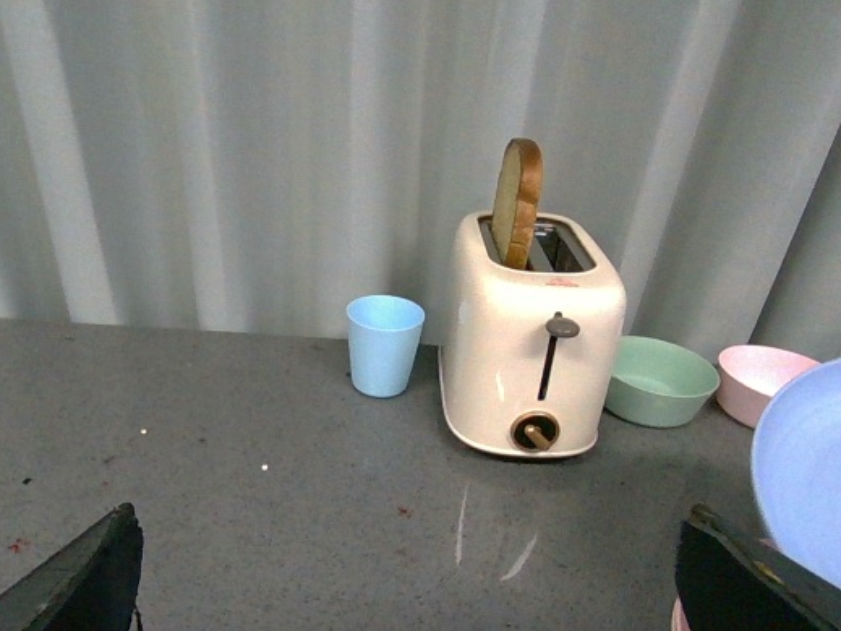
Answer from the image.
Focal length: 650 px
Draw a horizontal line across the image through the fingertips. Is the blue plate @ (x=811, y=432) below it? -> no
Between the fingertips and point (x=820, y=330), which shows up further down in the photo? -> the fingertips
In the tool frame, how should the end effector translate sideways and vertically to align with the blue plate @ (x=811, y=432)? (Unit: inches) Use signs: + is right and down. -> 9.3, 4.7
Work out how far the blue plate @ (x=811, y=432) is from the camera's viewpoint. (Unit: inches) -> 13.3
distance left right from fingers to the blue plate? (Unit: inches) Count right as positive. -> 9.3
